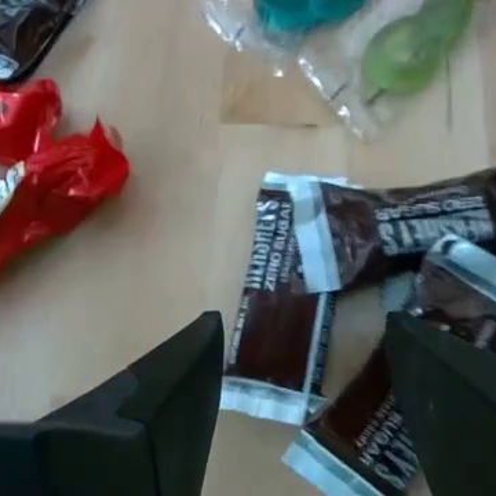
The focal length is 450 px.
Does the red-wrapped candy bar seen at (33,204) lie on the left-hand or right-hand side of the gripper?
It's left for the red-wrapped candy bar seen at (33,204).
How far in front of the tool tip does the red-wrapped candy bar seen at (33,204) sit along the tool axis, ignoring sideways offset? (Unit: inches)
1.1 inches.
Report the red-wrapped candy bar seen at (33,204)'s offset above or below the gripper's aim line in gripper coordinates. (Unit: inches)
The TCP, moving up or down in the gripper's frame to center on the red-wrapped candy bar seen at (33,204), needs to go 1.0 inches up.
